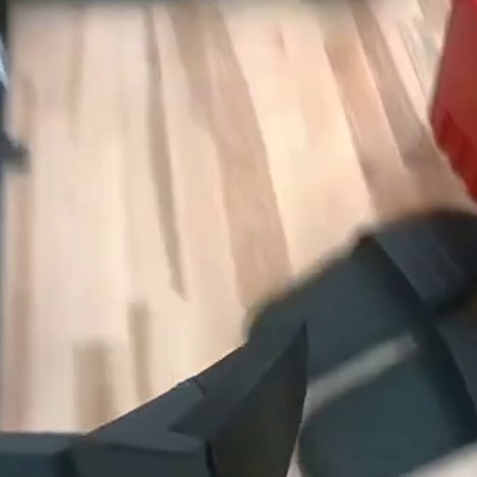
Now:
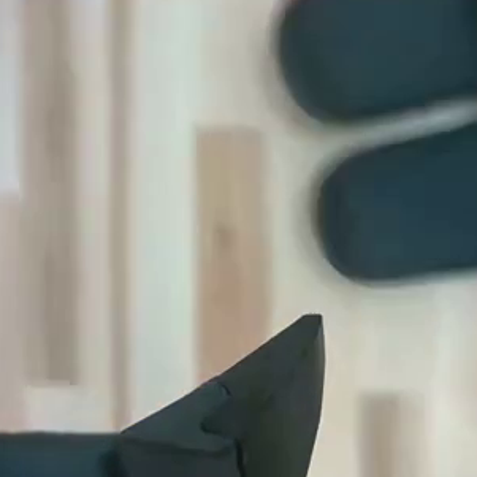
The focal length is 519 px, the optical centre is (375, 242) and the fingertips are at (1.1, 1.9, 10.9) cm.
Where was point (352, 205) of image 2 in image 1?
[329, 437]
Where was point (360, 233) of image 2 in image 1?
[336, 460]
